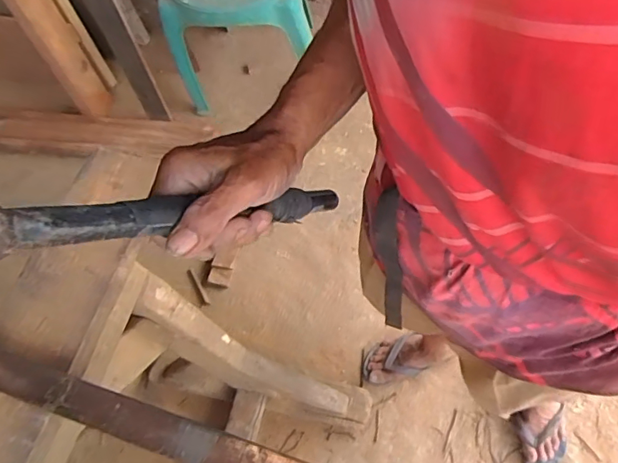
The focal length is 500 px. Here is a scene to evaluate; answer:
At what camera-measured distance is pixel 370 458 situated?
115.4 cm

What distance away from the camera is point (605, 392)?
1.553ft

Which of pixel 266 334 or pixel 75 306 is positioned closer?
pixel 75 306

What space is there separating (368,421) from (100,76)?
1.364 meters

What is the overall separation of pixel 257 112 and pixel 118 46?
48.5 centimetres

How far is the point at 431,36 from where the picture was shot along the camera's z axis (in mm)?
193

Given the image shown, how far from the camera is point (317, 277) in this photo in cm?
138.7

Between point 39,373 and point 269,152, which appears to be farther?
point 39,373

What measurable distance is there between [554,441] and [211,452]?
91.8 centimetres

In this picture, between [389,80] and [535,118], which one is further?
[389,80]

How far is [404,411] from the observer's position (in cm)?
118.9

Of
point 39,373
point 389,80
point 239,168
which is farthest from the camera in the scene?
point 39,373

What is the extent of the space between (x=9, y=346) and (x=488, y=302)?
1.627 feet

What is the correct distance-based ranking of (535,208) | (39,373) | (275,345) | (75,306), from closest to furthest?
1. (535,208)
2. (39,373)
3. (75,306)
4. (275,345)

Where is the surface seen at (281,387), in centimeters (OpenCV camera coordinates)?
(-4.8, 32.8, 107.8)

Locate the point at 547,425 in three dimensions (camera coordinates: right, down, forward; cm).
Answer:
(54.8, 44.5, 106.4)

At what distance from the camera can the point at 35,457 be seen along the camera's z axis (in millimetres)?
546

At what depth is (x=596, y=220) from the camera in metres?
0.192

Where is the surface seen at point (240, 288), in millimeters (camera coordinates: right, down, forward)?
(-170, 154, 1400)

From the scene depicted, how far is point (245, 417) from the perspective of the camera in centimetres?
117.9

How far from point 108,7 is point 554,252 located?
1.354m

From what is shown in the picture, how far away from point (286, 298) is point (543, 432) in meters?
0.723

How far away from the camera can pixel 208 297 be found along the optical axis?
1408 millimetres
